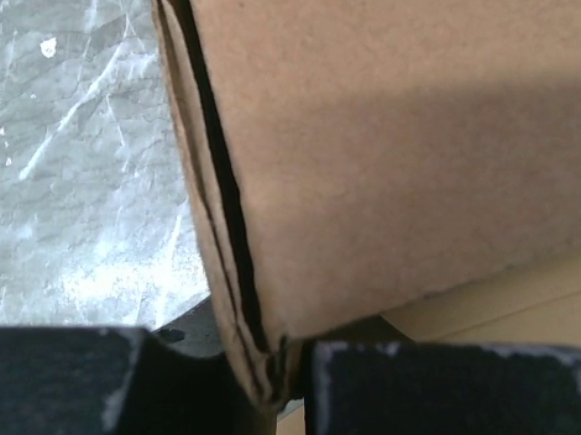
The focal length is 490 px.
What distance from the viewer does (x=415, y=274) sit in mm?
63

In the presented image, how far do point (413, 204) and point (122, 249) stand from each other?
192 millimetres

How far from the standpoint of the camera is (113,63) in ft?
0.80

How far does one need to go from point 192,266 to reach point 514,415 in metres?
0.21

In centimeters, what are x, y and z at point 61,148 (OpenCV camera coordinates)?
(-11.1, -3.3, 23.8)

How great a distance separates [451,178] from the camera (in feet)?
0.21

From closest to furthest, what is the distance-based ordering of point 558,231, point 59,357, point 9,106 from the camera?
point 59,357
point 558,231
point 9,106

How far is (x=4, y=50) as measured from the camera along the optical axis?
0.25 m

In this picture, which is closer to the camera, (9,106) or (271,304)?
(271,304)

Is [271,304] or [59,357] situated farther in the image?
[271,304]

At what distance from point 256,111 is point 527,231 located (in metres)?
0.04

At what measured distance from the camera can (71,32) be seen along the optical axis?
24.8 centimetres

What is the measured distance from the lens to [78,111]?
24.1 centimetres

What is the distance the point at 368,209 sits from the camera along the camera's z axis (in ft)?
0.21

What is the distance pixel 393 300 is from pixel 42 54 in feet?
0.81

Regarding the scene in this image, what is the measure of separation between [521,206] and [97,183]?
213mm

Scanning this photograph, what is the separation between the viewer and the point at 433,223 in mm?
63

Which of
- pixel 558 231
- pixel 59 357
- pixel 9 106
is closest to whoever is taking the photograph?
pixel 59 357

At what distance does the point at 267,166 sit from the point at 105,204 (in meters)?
0.19

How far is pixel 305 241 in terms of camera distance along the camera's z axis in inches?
2.63

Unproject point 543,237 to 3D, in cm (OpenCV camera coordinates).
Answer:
(3.3, 0.3, 6.1)

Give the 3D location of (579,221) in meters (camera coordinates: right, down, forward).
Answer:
(0.038, 0.001, 0.061)

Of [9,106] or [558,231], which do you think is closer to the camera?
[558,231]
